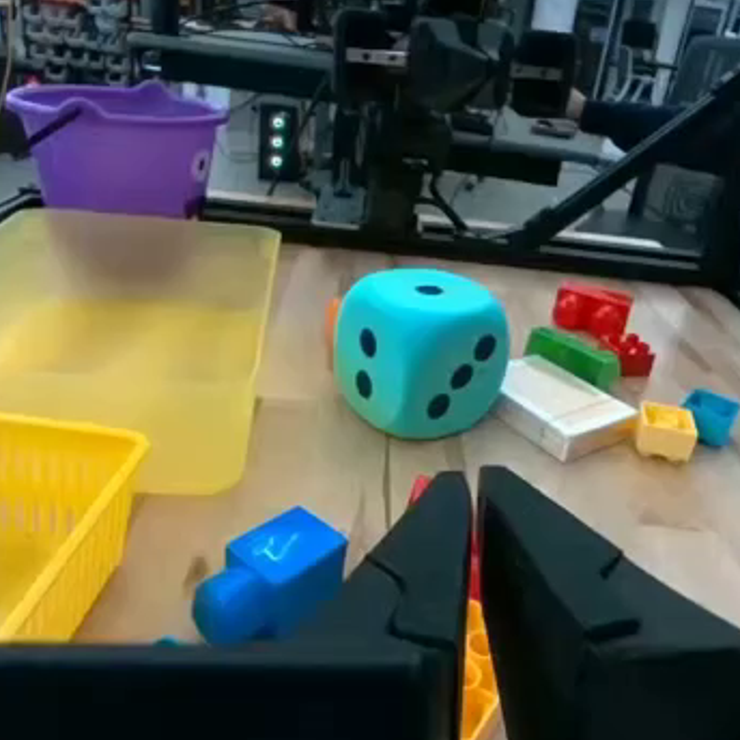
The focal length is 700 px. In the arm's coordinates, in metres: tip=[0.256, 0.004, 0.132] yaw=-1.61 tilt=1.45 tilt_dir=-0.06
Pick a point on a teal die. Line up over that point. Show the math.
Teal die: pixel (420, 351)
Going straight down, the gripper lands: below the image
Offset right in the image ≈ 0.006 m
Offset up in the image ≈ 0.252 m
Image right, in the arm's axes = (cos(yaw), sin(yaw)) = (cos(-1.61), sin(-1.61)) = (-0.039, -0.999)
Image up, in the arm's axes = (-sin(yaw), cos(yaw)) = (0.999, -0.039)
Move = offset right × image right + offset up × image up = 0.006 × (-0.039, -0.999) + 0.252 × (0.999, -0.039) = (0.252, -0.016) m
Target = tip + move = (0.256, 0.004) + (0.252, -0.016) = (0.508, -0.012) m
Length of the move = √(0.252² + (-0.016)²) = 0.253 m
Lined up already (within 0.02 m)? 0.253 ≥ 0.02, so no
